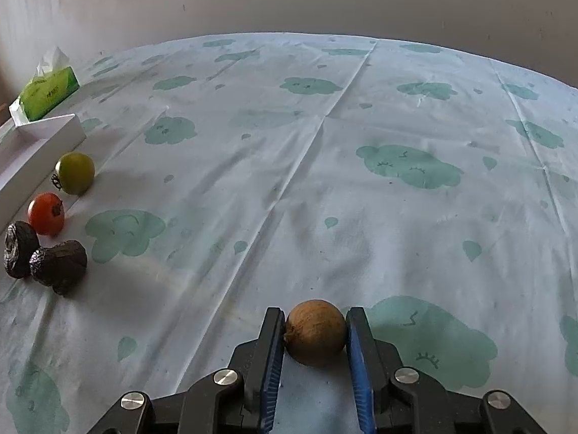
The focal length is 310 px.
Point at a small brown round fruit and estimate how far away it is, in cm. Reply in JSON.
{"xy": [314, 327], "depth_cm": 10.8}
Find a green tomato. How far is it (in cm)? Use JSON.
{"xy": [73, 177], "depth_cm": 18.2}
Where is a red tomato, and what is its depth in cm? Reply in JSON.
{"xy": [51, 218], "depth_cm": 16.0}
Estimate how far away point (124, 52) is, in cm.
55.9
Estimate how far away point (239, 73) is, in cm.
32.3
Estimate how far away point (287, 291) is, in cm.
13.9
